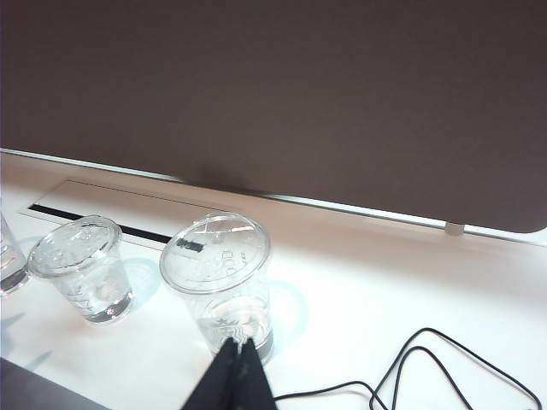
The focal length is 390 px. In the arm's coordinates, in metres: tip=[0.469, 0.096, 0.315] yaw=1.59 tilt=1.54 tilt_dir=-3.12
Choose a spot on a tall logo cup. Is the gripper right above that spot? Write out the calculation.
Tall logo cup: at (220, 287)
Where the gripper would land: below the image
Gap right in the image ≈ -0.052 m
Gap up in the image ≈ 0.156 m
Image right, in the arm's axes = (cos(yaw), sin(yaw)) = (cos(1.59), sin(1.59)) = (-0.019, 1.000)
Image up, in the arm's axes = (-sin(yaw), cos(yaw)) = (-1.000, -0.019)
Move = gap right * image right + gap up * image up = -0.052 * (-0.019, 1.000) + 0.156 * (-1.000, -0.019) = (-0.155, -0.055) m
Goal = tip + move = (0.469, 0.096) + (-0.155, -0.055) = (0.314, 0.041) m
Length of the move = sqrt((-0.155)^2 + (-0.055)^2) = 0.164 m
Lined up (within 0.02 m)? 0.164 >= 0.02, so no
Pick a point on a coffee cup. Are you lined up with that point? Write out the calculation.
Coffee cup: at (84, 278)
Where the gripper would land: below the image
Gap right in the image ≈ -0.219 m
Gap up in the image ≈ 0.236 m
Image right, in the arm's axes = (cos(yaw), sin(yaw)) = (cos(1.59), sin(1.59)) = (-0.019, 1.000)
Image up, in the arm's axes = (-sin(yaw), cos(yaw)) = (-1.000, -0.019)
Move = gap right * image right + gap up * image up = -0.219 * (-0.019, 1.000) + 0.236 * (-1.000, -0.019) = (-0.232, -0.223) m
Goal = tip + move = (0.469, 0.096) + (-0.232, -0.223) = (0.237, -0.127) m
Length of the move = sqrt((-0.232)^2 + (-0.223)^2) = 0.322 m
Lined up (within 0.02 m)? 0.322 >= 0.02, so no
